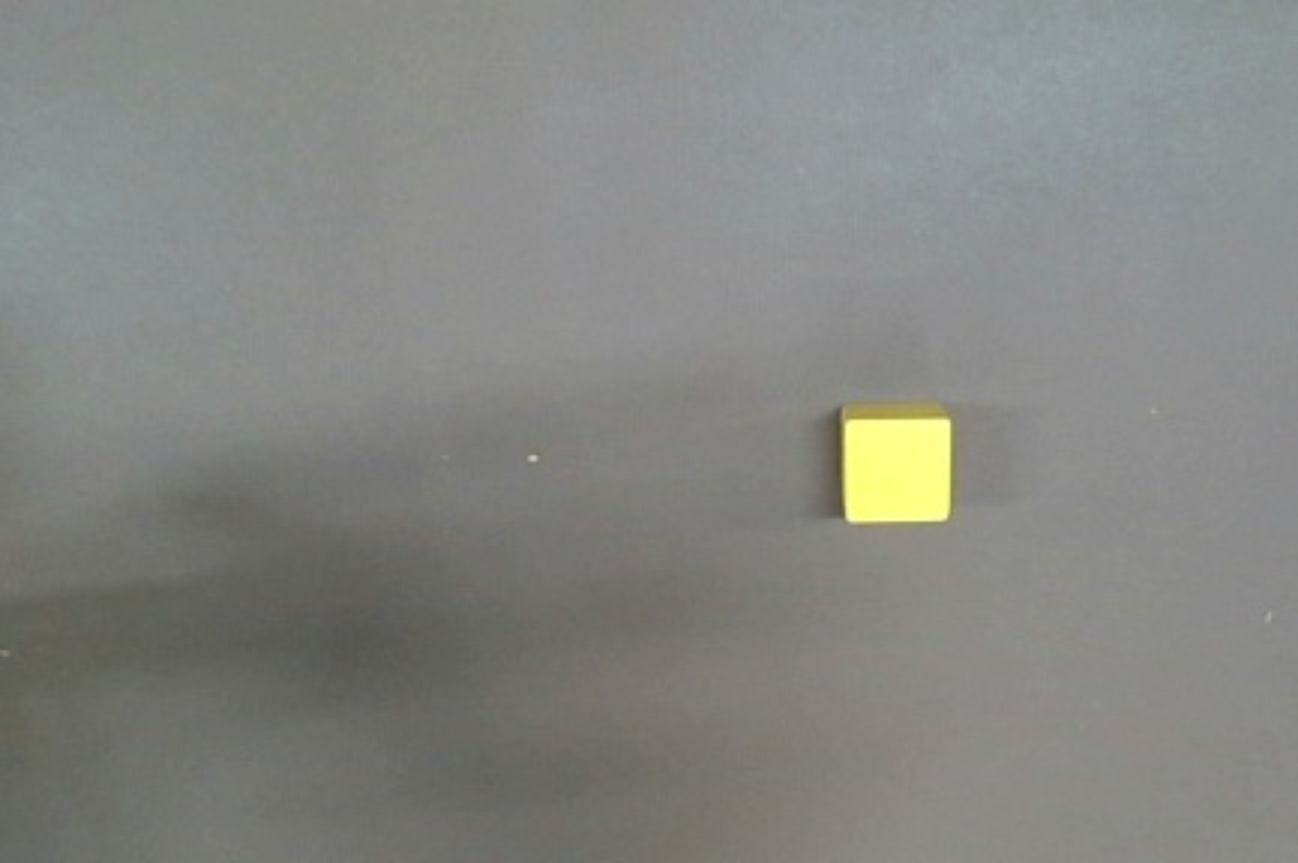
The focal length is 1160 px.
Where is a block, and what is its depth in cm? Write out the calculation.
Pixel: (897, 465)
Opposite edges: (896, 406), (896, 522)
Span in the image = 522 - 406 = 116 px
Actual span ≈ 5.5 cm
Depth = focal length · actual span / span in the image = 1160 · 5.5 / 116 = 55.0 cm
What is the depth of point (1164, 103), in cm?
54.2
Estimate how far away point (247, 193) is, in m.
0.557
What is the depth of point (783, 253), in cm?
56.4
